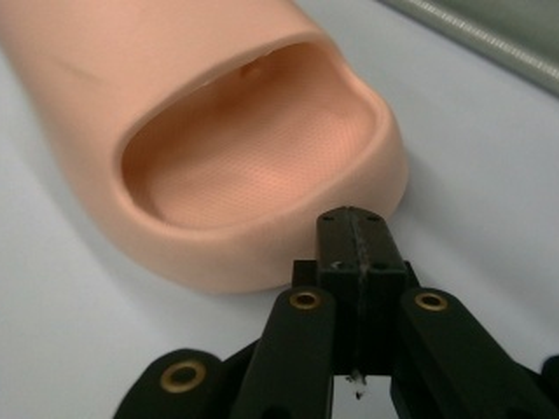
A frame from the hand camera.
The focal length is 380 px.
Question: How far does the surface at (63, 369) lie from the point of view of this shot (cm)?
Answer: The camera is 13.5cm from the surface at (63, 369).

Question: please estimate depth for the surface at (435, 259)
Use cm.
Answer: Around 13.3cm.

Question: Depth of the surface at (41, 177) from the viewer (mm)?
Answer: 177mm or so.

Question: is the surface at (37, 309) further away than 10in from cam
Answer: No

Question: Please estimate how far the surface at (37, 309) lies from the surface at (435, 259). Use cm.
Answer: Looks like 14.8cm.

